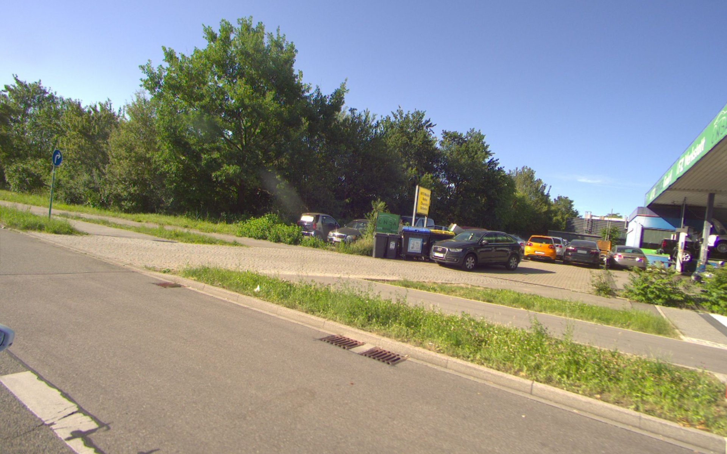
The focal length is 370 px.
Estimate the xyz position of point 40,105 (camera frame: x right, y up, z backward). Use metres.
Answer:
(-43.90, 17.12, -50.57)

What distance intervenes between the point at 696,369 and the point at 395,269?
8274mm

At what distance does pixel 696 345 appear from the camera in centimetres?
679

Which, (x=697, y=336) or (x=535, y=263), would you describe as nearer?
(x=697, y=336)

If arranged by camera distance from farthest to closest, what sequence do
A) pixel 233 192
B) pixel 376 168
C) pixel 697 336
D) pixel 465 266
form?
pixel 376 168 > pixel 233 192 > pixel 465 266 > pixel 697 336

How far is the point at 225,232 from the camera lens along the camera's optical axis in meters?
19.3

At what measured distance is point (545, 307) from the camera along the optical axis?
8631 mm

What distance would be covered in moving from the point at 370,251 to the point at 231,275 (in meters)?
8.88

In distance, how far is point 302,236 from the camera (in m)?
17.9

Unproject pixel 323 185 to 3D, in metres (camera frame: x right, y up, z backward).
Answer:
(-3.12, 3.73, -27.73)

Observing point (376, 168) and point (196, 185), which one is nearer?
point (196, 185)

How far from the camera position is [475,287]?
11.2 m

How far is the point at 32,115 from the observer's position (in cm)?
4936

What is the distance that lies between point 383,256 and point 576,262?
41.3 ft

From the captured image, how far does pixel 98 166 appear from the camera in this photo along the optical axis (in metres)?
27.4

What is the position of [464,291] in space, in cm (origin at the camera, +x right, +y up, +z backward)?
(264, -137, -989)

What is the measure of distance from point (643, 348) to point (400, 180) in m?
23.4

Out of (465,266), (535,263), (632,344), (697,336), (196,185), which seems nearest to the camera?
(632,344)

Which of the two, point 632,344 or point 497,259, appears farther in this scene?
point 497,259

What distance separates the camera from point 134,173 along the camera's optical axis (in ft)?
72.4

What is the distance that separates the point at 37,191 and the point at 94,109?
7.21 meters

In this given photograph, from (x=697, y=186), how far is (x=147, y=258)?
2443 cm

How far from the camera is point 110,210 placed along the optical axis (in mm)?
23950
